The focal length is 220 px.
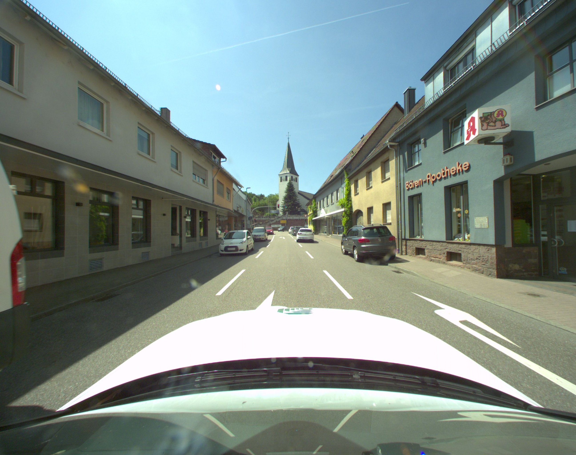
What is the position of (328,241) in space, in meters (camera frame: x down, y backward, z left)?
(1.59, -23.29, -3.97)

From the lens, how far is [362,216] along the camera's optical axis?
18037 millimetres

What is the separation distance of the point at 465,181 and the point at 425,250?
11.0ft

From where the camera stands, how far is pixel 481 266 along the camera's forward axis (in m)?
6.96

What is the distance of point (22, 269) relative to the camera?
1.92 metres

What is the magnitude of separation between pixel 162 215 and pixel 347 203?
1482cm

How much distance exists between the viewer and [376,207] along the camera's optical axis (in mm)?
14542

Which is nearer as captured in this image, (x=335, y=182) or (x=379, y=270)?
(x=379, y=270)

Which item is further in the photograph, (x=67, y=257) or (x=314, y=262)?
(x=314, y=262)

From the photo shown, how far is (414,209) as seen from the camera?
10.9 m

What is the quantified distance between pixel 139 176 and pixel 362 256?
10569mm

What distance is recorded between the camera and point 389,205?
1332 centimetres

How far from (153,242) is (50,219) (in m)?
9.13

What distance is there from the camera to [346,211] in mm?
19818

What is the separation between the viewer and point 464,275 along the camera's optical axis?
6.79 meters

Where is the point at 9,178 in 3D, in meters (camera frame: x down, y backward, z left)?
(-0.42, -1.92, 2.51)

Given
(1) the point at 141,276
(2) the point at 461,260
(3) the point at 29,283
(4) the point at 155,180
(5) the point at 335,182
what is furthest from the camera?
(5) the point at 335,182

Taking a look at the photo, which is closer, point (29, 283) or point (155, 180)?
point (29, 283)

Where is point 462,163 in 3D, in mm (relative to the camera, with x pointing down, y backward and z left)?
(-2183, -7576, -5982)

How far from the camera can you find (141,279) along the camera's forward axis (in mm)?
6755

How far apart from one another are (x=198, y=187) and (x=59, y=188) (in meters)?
13.7

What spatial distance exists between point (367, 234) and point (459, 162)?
13.7 feet

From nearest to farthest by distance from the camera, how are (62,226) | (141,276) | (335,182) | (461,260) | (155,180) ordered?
1. (62,226)
2. (141,276)
3. (461,260)
4. (155,180)
5. (335,182)
